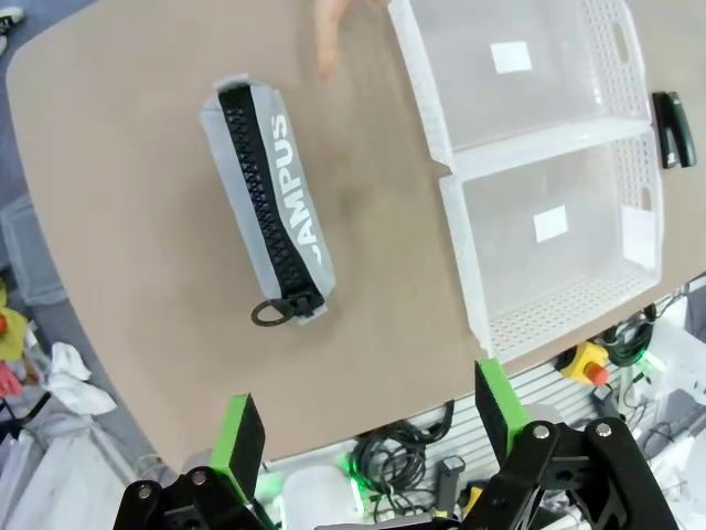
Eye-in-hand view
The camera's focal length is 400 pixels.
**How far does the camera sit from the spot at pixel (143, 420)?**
0.438 m

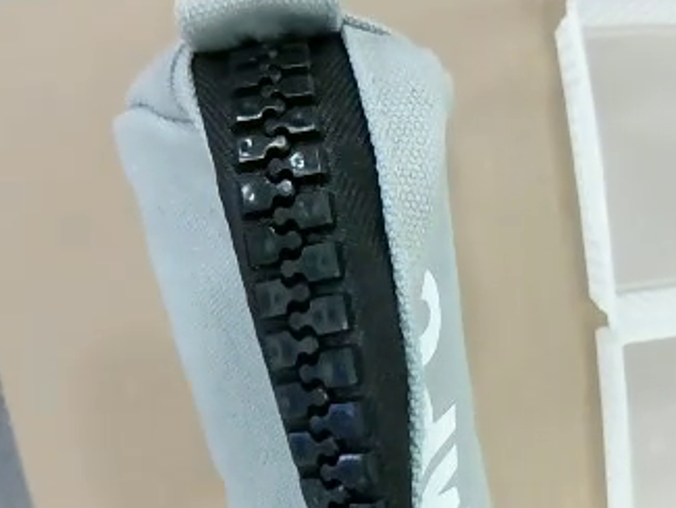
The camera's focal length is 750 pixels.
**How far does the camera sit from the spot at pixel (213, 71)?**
0.124 m

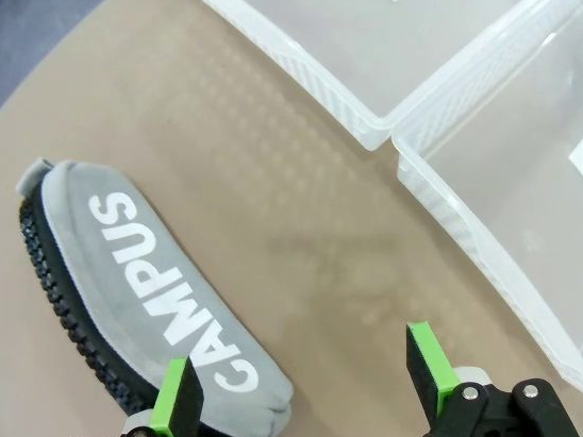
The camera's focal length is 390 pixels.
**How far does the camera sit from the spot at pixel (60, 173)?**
0.190 m

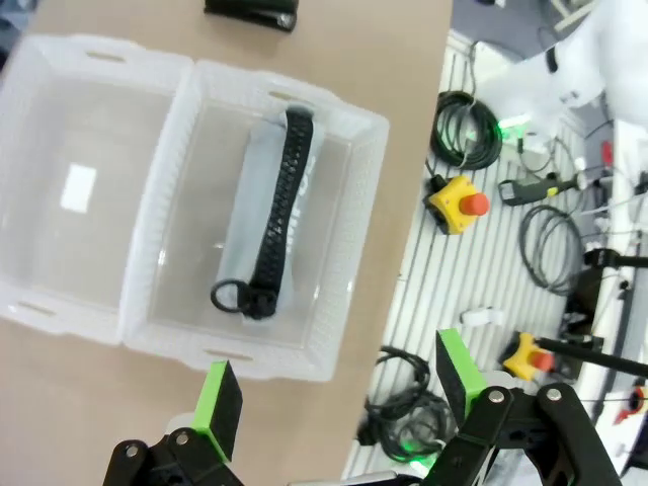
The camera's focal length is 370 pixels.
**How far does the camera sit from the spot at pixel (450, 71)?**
0.636 m

